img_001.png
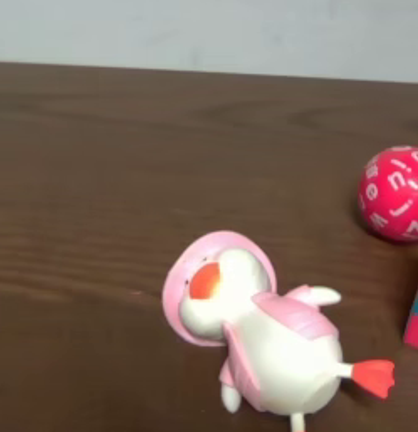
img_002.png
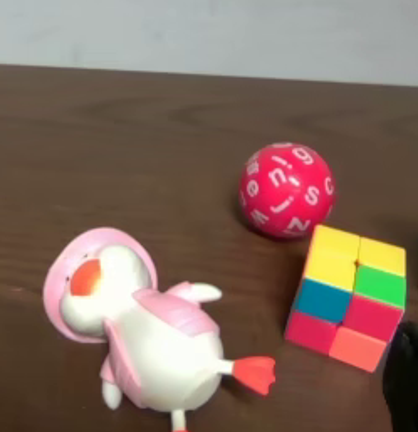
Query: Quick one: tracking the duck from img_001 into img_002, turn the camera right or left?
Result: left
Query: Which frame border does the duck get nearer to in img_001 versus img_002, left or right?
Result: right
